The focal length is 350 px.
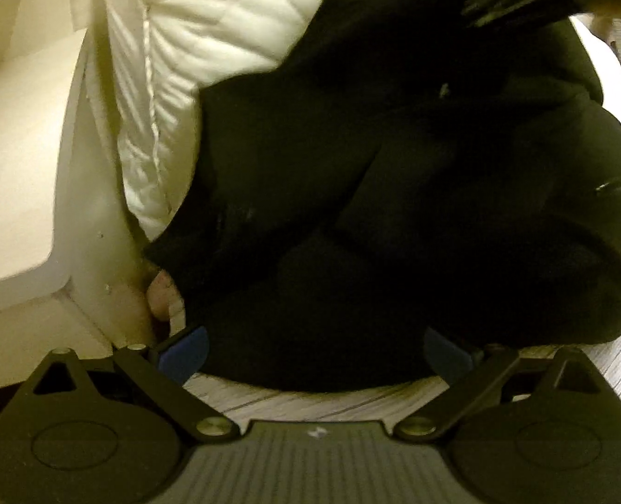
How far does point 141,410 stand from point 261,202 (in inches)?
6.80

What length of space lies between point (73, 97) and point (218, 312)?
0.729 ft

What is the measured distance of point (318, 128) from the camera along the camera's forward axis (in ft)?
0.783

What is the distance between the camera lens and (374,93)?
0.235 metres

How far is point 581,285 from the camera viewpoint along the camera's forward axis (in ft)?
0.631

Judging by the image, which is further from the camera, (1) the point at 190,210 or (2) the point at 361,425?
(1) the point at 190,210

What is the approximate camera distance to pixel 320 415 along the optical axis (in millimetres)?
211

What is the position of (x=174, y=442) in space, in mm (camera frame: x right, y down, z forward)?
(-26, 36, 55)

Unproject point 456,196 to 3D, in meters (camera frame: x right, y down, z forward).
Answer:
(0.097, -0.037, 0.216)

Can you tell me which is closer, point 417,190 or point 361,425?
point 361,425

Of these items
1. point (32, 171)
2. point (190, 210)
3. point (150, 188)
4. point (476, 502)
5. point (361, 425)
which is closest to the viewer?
point (476, 502)

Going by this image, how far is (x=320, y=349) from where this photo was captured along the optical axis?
0.208 metres

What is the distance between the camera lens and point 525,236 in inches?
7.84

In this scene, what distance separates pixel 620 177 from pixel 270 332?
309 mm

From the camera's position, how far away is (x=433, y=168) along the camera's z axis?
222 millimetres

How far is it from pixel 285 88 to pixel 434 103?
114 millimetres

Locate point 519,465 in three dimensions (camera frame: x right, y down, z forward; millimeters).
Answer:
(36, 38, 44)

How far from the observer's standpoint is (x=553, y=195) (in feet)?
0.687

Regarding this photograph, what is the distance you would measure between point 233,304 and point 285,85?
16.8 cm

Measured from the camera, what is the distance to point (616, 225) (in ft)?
0.647

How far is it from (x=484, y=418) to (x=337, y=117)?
0.223m

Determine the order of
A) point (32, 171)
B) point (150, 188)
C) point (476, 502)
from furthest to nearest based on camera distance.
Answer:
point (150, 188) > point (32, 171) > point (476, 502)
